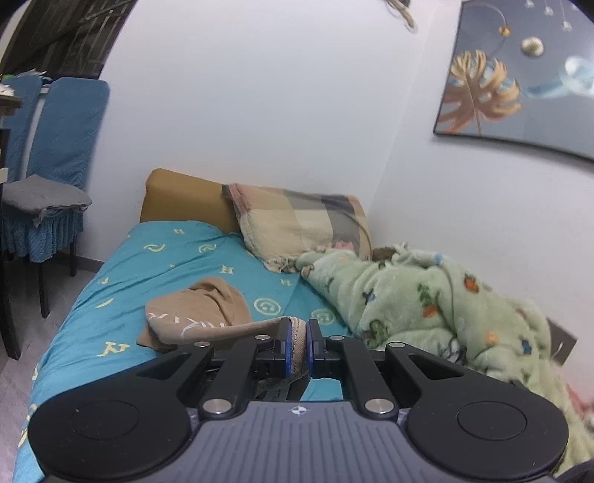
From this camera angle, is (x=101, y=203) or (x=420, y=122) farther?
(x=420, y=122)

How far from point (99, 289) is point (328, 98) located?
48.95 inches

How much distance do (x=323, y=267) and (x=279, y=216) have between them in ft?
1.011

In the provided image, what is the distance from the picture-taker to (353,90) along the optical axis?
120.7cm

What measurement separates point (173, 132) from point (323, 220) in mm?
766

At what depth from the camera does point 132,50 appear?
2.622 ft

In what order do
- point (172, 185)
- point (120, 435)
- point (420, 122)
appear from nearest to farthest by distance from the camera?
point (120, 435)
point (172, 185)
point (420, 122)

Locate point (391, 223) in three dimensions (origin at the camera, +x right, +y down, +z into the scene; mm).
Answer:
(461, -174, 1320)

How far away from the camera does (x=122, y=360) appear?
0.331 metres

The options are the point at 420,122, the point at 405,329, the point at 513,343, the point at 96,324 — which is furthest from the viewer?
the point at 420,122

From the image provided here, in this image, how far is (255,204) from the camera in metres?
1.023

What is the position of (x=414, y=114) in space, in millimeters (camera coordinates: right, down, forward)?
(619, -776, 1253)

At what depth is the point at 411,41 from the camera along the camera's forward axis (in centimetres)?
115.8

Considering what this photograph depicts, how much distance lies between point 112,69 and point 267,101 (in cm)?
76.8

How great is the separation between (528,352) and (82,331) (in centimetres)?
88.0

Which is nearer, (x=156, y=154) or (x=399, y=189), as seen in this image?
(x=156, y=154)

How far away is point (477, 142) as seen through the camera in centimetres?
88.7

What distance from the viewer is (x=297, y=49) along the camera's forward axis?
1044mm

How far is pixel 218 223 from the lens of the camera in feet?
3.528

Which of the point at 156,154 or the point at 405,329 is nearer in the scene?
the point at 405,329

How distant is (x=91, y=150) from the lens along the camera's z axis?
2.945ft

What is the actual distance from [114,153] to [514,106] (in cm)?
166.1

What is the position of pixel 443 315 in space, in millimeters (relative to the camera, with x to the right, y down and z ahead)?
(349, 137, 596)
